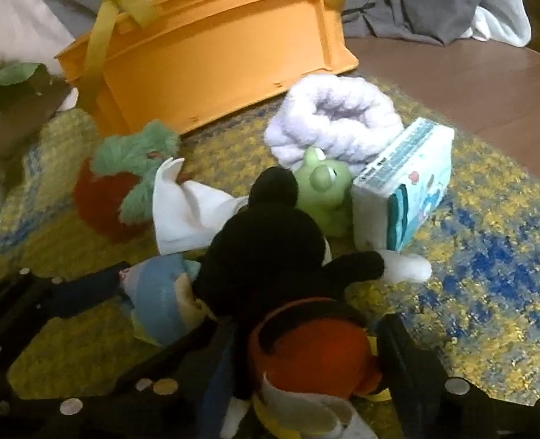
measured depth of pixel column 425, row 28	0.389m
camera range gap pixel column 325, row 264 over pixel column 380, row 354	0.028m
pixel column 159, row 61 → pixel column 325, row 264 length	0.252m
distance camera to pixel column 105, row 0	0.214m
